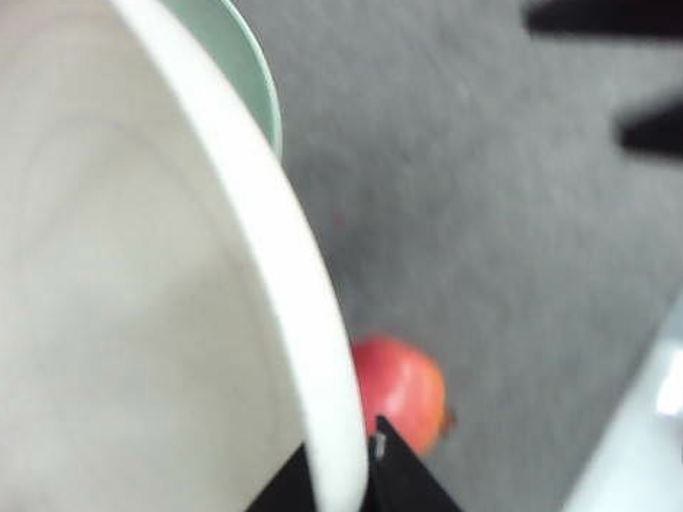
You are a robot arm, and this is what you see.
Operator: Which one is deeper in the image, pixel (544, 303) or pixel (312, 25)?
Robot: Probably pixel (312, 25).
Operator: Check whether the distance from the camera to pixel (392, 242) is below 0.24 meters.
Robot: no
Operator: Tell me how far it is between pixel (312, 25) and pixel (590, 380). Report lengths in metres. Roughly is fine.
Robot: Straight line: 0.40 meters.
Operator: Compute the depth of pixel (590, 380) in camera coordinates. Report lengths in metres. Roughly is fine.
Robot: Close to 0.48 meters.
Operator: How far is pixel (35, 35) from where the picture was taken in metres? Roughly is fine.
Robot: It's 0.16 meters away.
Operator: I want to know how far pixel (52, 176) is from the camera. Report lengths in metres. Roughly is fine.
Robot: 0.19 meters.
